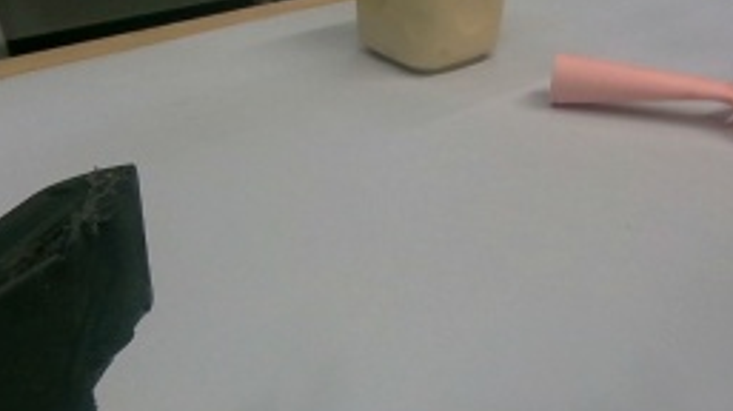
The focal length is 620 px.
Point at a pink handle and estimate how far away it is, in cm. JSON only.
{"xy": [591, 81], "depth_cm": 35.5}
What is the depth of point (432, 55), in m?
0.401
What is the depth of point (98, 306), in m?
0.076
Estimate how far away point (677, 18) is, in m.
0.528
